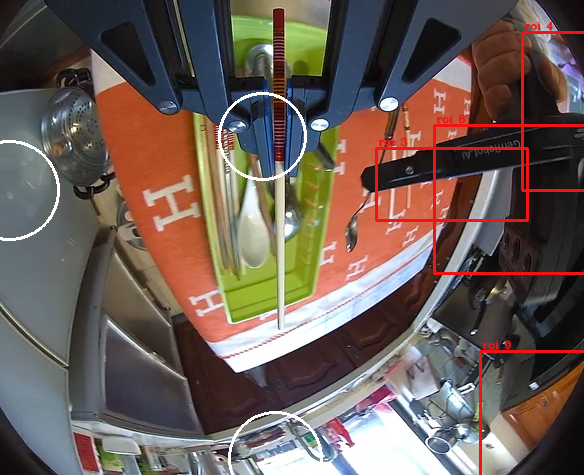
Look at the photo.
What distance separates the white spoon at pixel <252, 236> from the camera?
9.3 inches.
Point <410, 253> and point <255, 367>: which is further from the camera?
Point <255, 367>.
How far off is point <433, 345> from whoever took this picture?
36.9 inches.
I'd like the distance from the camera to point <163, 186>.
7.2 inches.
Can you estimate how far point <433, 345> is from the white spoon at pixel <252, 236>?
52.7 inches.
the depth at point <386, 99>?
2.4 inches.
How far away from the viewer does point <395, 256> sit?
18.7 inches.
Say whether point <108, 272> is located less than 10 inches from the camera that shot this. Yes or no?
No.
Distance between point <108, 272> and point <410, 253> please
37.1 inches.
